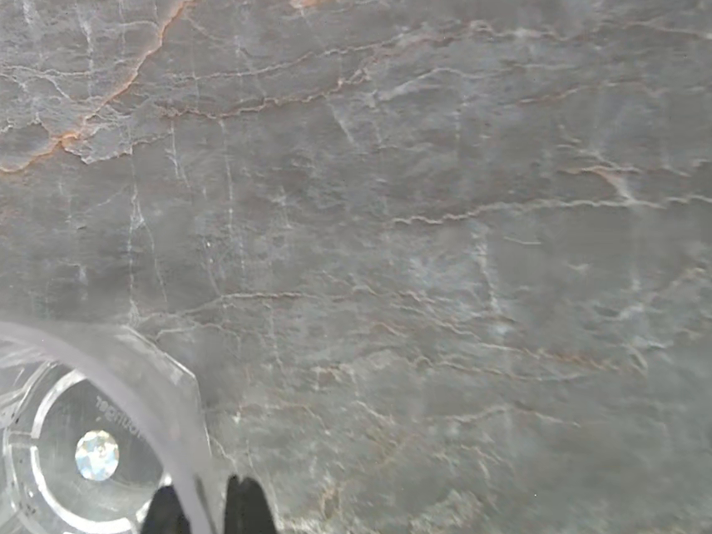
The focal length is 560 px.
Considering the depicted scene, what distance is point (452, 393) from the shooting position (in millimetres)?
193

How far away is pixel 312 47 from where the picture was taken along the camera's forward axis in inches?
7.46

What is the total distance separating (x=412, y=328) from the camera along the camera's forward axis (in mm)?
192

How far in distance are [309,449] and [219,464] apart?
0.030 metres

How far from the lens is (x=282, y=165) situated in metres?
0.188

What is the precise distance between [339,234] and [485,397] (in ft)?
0.207

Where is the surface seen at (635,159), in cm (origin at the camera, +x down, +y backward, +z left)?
(-3.3, -20.0, -8.2)

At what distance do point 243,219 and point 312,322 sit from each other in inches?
1.53

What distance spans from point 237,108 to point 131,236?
5.6cm

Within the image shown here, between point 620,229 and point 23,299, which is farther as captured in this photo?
point 620,229

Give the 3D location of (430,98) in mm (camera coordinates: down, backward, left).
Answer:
(-53, -194, -23)

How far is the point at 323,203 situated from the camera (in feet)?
0.622

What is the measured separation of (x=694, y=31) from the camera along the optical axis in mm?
202

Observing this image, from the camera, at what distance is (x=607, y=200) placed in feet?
0.652

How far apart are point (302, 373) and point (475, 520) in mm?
63

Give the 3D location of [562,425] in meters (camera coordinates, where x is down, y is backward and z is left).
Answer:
(0.042, -0.196, -0.057)

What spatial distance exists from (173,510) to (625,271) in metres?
0.159

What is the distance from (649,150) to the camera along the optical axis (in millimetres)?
200

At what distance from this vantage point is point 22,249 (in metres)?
0.178

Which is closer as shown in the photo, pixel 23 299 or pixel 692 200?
pixel 23 299
